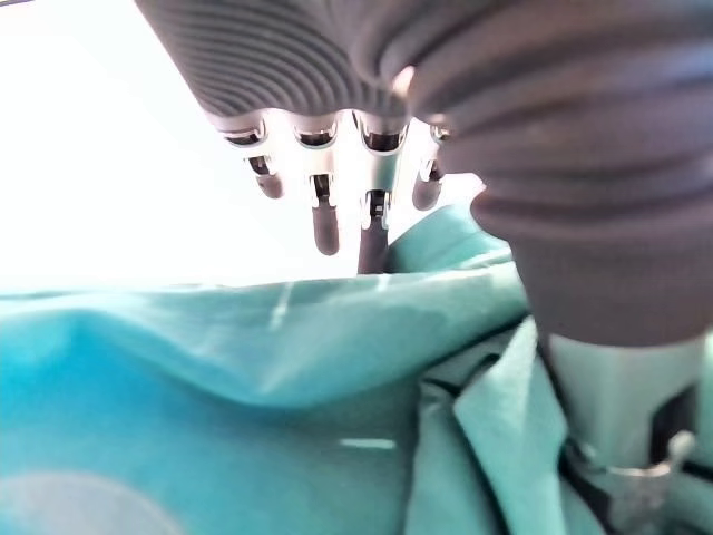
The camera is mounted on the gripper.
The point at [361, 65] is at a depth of 2.4 inches.
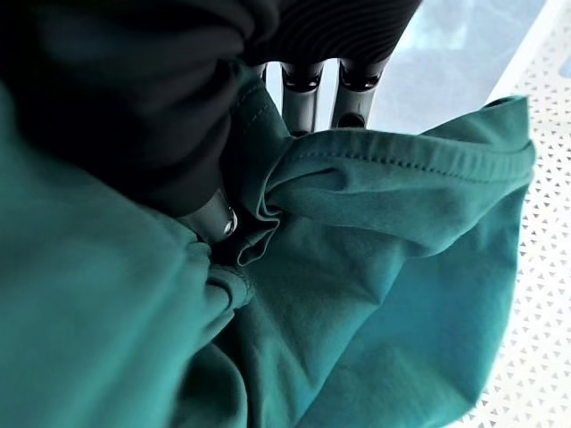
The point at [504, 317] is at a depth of 5.6 inches.
